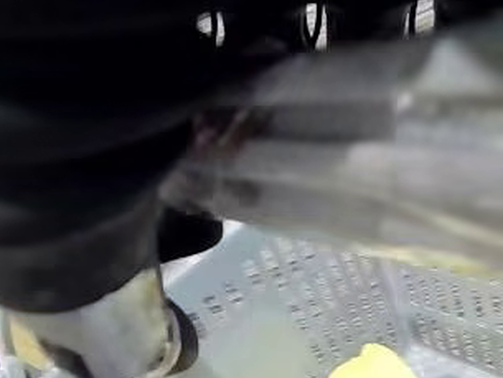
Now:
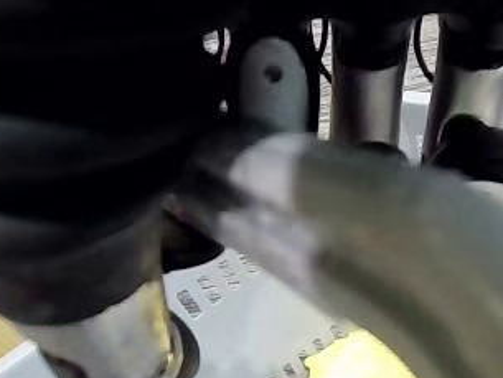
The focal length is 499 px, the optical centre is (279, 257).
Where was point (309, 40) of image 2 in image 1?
on the gripper
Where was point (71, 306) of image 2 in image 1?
on the gripper
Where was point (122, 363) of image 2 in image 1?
on the gripper
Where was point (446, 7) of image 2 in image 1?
on the gripper
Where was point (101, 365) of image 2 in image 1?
on the gripper
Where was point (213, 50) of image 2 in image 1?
on the gripper
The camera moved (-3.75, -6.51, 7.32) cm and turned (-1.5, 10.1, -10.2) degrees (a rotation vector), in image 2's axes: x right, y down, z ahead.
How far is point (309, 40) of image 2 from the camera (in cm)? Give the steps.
Same point in image 1: it moves with the camera, so can't triangulate
Estimated depth ≈ 7.8 cm
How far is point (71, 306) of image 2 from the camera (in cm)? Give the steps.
Same point in image 1: it moves with the camera, so can't triangulate
Estimated depth ≈ 7.4 cm
